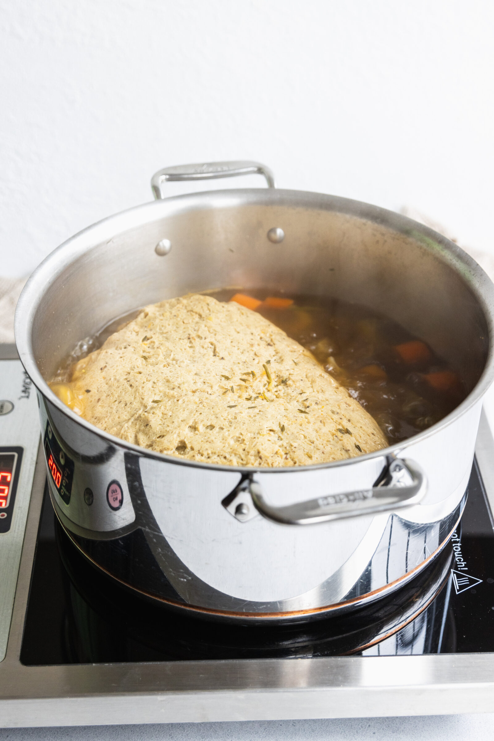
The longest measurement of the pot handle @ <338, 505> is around 9.9 cm.
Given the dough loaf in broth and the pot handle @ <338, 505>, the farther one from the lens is the dough loaf in broth.
